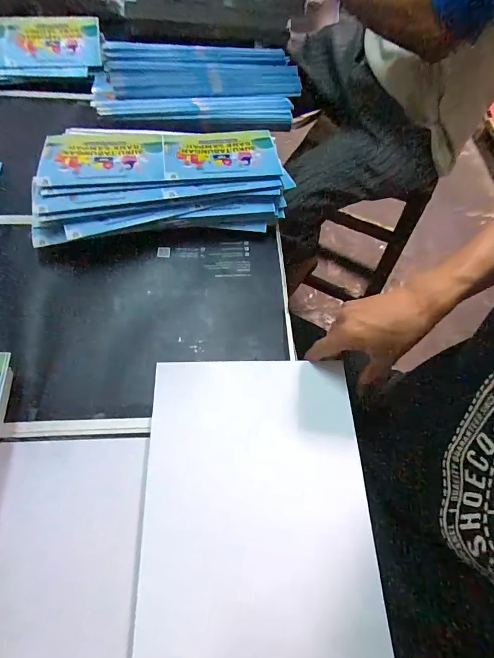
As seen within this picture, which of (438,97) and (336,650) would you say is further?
(438,97)

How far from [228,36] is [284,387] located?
0.745 meters

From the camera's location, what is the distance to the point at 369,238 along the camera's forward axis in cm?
143.9

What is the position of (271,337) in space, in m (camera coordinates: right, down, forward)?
(0.029, 0.010, 0.423)

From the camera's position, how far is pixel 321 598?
0.327 metres

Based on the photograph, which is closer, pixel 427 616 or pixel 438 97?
pixel 427 616

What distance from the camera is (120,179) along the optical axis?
0.441 m

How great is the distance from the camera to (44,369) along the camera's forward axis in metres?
0.396

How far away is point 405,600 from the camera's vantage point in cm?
31.9

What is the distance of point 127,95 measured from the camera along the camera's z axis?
0.555 meters

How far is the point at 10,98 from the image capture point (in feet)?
1.999

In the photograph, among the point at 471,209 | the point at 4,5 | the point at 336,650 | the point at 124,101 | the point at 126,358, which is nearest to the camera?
the point at 336,650

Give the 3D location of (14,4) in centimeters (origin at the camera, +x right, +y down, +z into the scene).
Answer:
(-46.6, -65.1, 71.1)

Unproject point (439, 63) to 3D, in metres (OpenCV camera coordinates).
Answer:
(0.328, -0.452, 0.603)

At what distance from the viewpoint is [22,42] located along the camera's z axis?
0.603 metres

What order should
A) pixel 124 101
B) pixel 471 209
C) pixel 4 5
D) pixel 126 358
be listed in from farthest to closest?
pixel 471 209 → pixel 4 5 → pixel 124 101 → pixel 126 358

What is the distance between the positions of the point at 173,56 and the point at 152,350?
1.658ft

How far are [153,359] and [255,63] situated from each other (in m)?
0.533

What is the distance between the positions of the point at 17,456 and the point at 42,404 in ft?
0.176

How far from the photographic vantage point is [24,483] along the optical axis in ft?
1.152

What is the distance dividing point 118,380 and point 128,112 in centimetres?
42.6

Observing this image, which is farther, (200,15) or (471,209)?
(471,209)

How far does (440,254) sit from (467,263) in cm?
154.9
